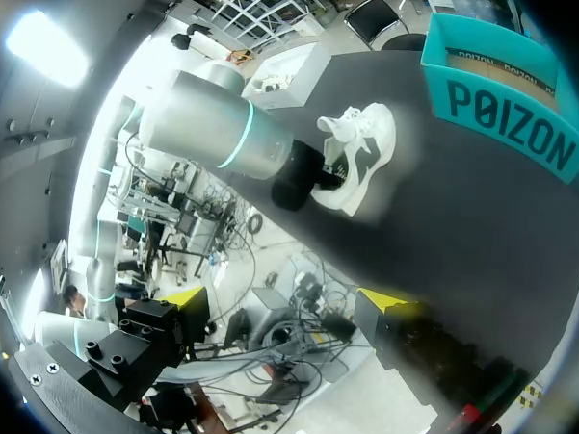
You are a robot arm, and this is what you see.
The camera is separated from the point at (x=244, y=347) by 110 centimeters.
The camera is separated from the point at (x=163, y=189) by 331 centimeters.
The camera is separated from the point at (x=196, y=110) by 17 centimeters.
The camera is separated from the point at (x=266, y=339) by 108 centimeters.
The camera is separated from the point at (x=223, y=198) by 224 centimeters.
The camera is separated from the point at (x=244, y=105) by 21 centimeters.
